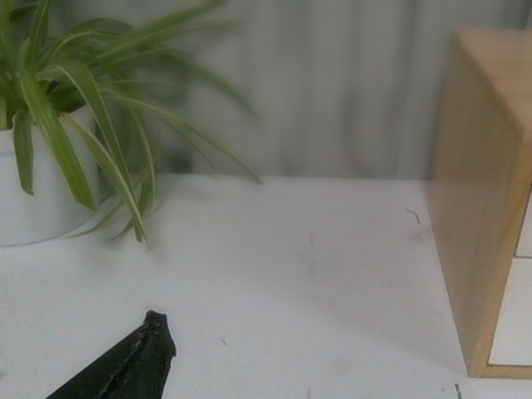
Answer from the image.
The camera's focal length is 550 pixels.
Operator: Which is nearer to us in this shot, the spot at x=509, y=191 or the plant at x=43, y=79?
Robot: the spot at x=509, y=191
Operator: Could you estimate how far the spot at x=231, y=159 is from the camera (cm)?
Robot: roughly 69 cm
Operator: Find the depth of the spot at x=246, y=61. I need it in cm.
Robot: roughly 63 cm
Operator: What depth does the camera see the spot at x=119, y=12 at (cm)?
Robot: roughly 63 cm
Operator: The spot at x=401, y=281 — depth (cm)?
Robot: roughly 52 cm
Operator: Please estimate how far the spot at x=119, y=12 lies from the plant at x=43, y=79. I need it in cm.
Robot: roughly 16 cm
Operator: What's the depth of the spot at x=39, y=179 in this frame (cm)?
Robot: roughly 55 cm
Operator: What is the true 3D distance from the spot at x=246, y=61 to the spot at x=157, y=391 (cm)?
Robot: roughly 57 cm
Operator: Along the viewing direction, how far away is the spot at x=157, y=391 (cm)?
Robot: roughly 10 cm
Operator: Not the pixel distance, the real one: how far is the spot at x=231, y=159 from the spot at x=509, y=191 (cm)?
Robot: roughly 41 cm
